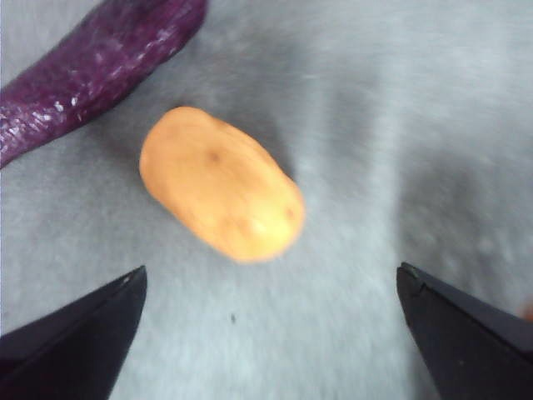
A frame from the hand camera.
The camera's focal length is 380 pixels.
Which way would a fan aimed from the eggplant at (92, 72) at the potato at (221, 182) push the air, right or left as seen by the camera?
right
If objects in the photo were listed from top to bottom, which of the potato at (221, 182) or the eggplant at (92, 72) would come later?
the potato
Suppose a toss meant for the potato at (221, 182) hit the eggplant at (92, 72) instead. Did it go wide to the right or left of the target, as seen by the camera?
left
